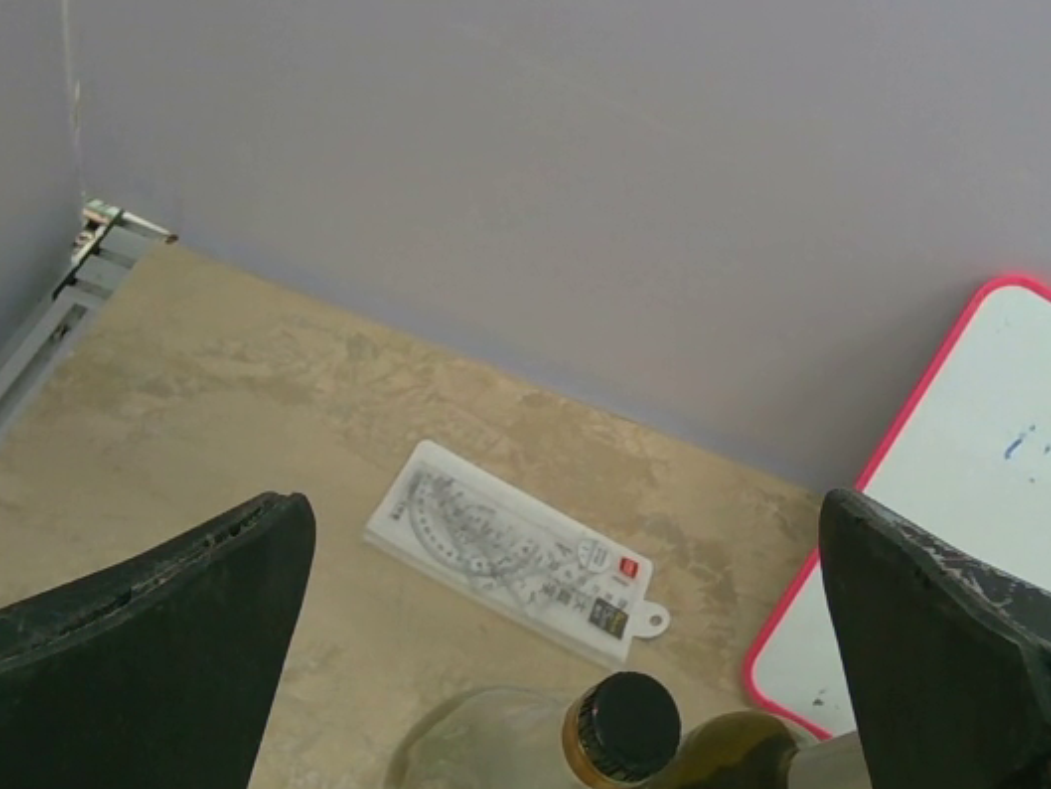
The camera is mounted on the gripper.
1. If claim one is that the white protractor case @ 461,525 is narrower than the black cap @ 626,714 and claim two is that the white protractor case @ 461,525 is wider than the black cap @ 626,714, which is mistaken, claim one or claim two?
claim one
2. Which item needs only a narrow doorway for the arm to carry it through, the white protractor case @ 461,525 or the black cap @ 626,714?
the black cap
